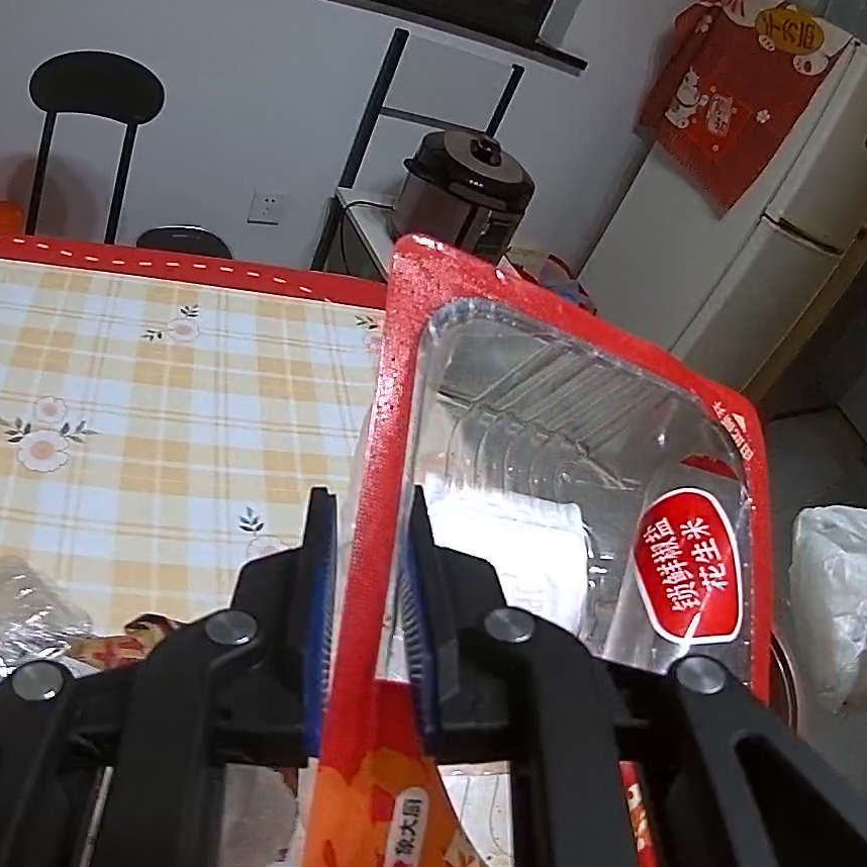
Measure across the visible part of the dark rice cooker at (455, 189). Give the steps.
Physical span ≈ 25.2 cm
Edge pixels: (408, 176), (524, 208)
Span in pixels = √((524 - 408)² + (208 - 176)²) = 120 px
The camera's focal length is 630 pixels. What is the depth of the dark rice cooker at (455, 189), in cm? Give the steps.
Depth = focal length × physical span / span in pixels = 630 × 25.2 / 120 = 132.3 cm
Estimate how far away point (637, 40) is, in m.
1.445
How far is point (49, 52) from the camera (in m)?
1.060
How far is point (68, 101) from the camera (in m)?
0.913
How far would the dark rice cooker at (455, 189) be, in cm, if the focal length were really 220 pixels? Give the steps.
Depth = focal length × physical span / span in pixels = 220 × 25.2 / 120 = 46.2 cm
